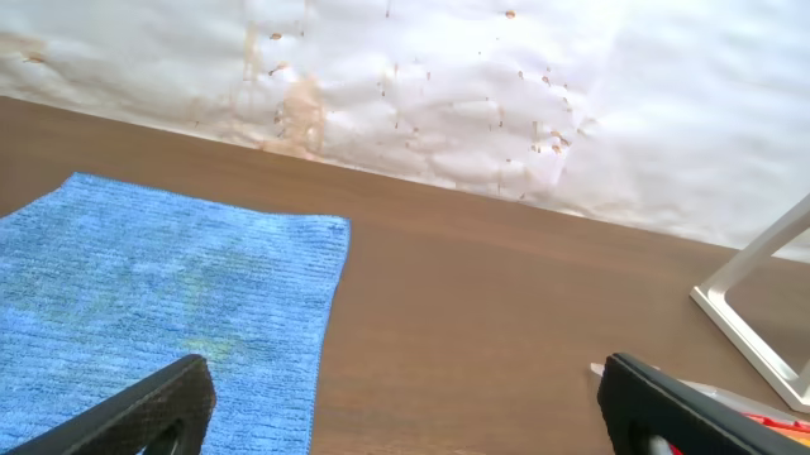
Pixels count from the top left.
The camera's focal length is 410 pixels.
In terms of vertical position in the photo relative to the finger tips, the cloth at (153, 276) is further up.
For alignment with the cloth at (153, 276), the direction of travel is left.
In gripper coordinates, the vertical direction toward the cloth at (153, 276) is down.
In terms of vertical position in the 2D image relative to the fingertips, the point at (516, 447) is further down.
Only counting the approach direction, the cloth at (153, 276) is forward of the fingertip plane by 0.198 m.
